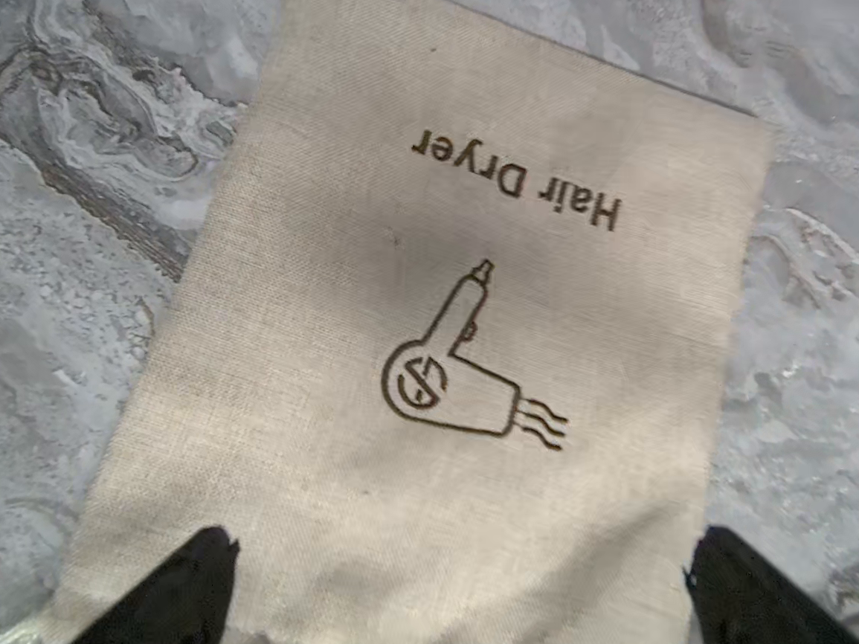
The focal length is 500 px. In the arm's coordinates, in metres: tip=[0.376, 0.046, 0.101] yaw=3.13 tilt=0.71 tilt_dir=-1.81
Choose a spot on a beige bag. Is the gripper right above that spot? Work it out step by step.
Beige bag: at (425, 398)
Spot straight below the gripper: (421, 484)
Gap right in the image ≈ 0.002 m
Gap up in the image ≈ 0.029 m
Image right, in the arm's axes = (cos(yaw), sin(yaw)) = (cos(3.13), sin(3.13)) = (-1.000, 0.012)
Image up, in the arm's axes = (-sin(yaw), cos(yaw)) = (-0.012, -1.000)
Move = gap right × image right + gap up × image up = 0.002 × (-1.000, 0.012) + 0.029 × (-0.012, -1.000) = (-0.002, -0.029) m
New position = tip + move = (0.376, 0.046) + (-0.002, -0.029) = (0.374, 0.017) m
Length of the move = √((-0.002)² + (-0.029)²) = 0.029 m
Lined up (within 0.02 m)? 0.029 ≥ 0.02, so no
